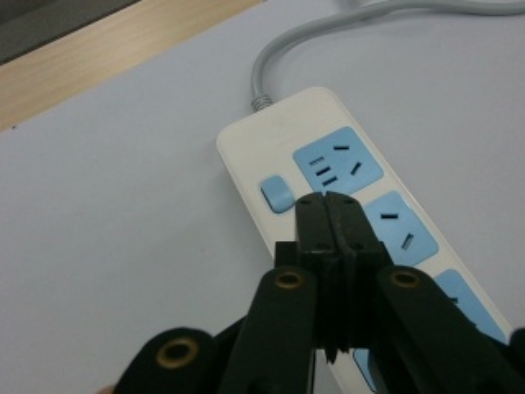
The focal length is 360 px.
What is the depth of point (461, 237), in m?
0.19
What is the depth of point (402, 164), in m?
0.21
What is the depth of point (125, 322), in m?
0.18
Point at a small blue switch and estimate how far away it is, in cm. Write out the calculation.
Position in the image: (276, 192)
Endpoints: (266, 200), (289, 188)
Apparent span = sqrt((289 - 266)^2 + (200 - 188)^2) = 26 px
Real span: about 1.2 cm
Depth = focal length * real span / apparent span = 360 * 1.2 / 26 = 16.6 cm
